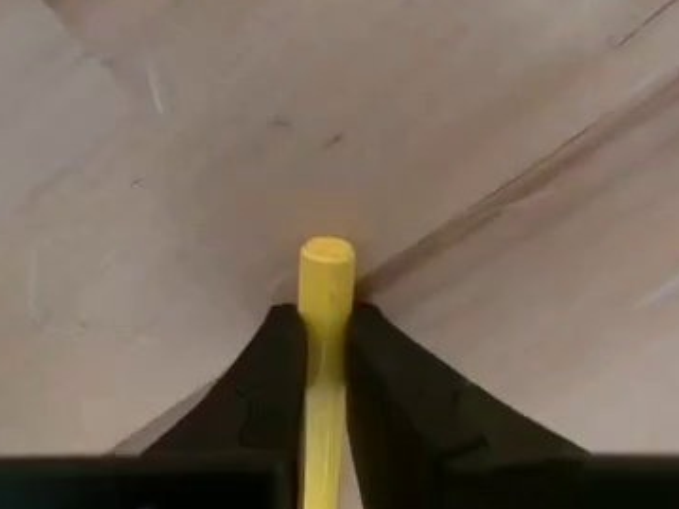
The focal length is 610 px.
Q: distance between the surface at <86, 282> and the surface at <110, 254>? Answer in a sentence.
The estimated distance from the surface at <110, 254> to the surface at <86, 282> is 7 mm.
Camera distance of the surface at <598, 78>? Answer in a sentence.
The range from the camera to the surface at <598, 78> is 97 mm.
how far away is the surface at <638, 69> from the camera in this shot
Answer in a sentence.
Relative to the camera, the surface at <638, 69> sits at a depth of 97 mm.
Distance of the surface at <651, 152> from the lens? Answer in a sentence.
The surface at <651, 152> has a depth from the camera of 104 mm.
what depth is the surface at <375, 502> at
Answer in a sentence.
The surface at <375, 502> appears at a camera distance of 85 mm.
I'd like to know the distance between the surface at <598, 78> and the surface at <638, 69>. Answer in a sentence.
The direct distance between the surface at <598, 78> and the surface at <638, 69> works out to 6 mm.
Checking: how far is the surface at <375, 502> from the surface at <40, 245>? Answer in a sentence.
Between the surface at <375, 502> and the surface at <40, 245>, the distance is 66 mm.
Need depth of the surface at <110, 254> from the camera. Answer in a sentence.
Measured from the camera, the surface at <110, 254> is 99 mm away.
